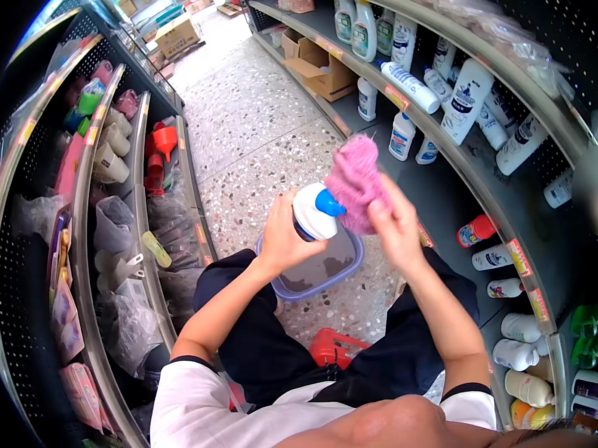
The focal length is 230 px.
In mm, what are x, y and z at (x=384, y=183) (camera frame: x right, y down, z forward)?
(91, -44, 231)

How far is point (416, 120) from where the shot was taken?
0.490 metres

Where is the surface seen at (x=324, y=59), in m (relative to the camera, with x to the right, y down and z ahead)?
(0.093, -0.718, 0.808)

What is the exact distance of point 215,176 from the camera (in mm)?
1117

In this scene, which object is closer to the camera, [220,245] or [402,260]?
[402,260]

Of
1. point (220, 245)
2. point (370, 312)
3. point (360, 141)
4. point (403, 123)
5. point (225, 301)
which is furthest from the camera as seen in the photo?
point (220, 245)

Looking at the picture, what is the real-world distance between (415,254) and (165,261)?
0.665 meters

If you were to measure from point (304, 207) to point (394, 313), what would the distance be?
0.329m

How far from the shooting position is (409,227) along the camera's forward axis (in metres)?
0.236

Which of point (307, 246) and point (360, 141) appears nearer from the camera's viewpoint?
point (360, 141)

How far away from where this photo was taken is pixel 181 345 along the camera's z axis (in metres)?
0.305

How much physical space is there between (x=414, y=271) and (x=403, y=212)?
0.077m

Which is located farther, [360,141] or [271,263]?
[271,263]

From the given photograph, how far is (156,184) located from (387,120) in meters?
1.167

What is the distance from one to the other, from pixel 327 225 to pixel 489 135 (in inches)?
19.23

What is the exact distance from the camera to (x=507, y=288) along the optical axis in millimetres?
462

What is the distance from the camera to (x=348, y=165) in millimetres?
233

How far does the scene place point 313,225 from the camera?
340 millimetres

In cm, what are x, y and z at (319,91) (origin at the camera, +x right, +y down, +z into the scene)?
(8.0, -60.3, 91.7)

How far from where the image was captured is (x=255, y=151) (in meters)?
1.108

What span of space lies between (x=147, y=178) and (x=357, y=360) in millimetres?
1274

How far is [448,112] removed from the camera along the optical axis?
0.390 m

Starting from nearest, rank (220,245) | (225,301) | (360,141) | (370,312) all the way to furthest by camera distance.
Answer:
1. (360,141)
2. (225,301)
3. (370,312)
4. (220,245)
